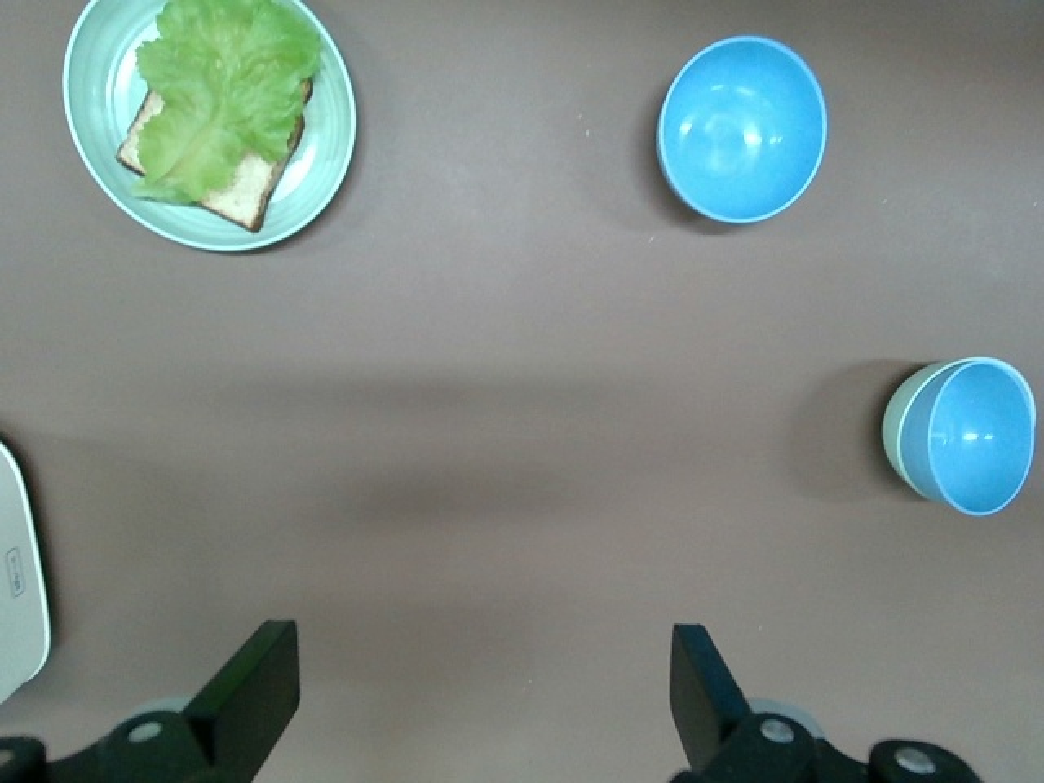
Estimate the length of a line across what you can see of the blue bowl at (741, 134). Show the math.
True span ~ 13.8 cm
Opposite edges: (742, 36), (742, 222)
Apparent span = 222 - 36 = 186 px
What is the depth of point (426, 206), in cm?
51.2
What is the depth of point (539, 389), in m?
0.553
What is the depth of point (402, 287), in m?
0.523
